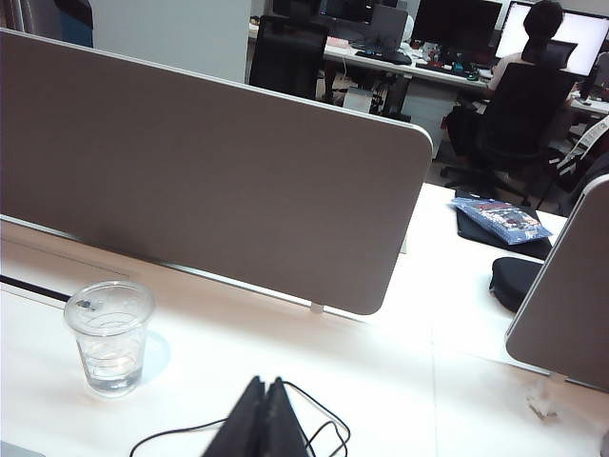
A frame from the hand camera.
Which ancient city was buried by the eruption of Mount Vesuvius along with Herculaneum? Pompeii was buried along with Herculaneum in 79 AD.
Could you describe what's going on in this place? This looks like an office with white desks separated by low grey-brown panels. A clear plastic cup stands on the nearest desk, close to a thin black cable and the dark tips of a gripper. Farther back, someone sits in front of a bright screen among other monitors and black chairs.
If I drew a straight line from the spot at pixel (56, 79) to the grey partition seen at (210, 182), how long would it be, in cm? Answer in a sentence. From the spot at pixel (56, 79) to the grey partition seen at (210, 182) it is 26.4 cm.
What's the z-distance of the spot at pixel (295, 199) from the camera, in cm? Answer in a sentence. The spot at pixel (295, 199) sits 64.3 cm from the camera.
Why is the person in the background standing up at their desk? The person in the background is actually sitting in a black office chair.
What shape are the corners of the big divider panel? Rounded
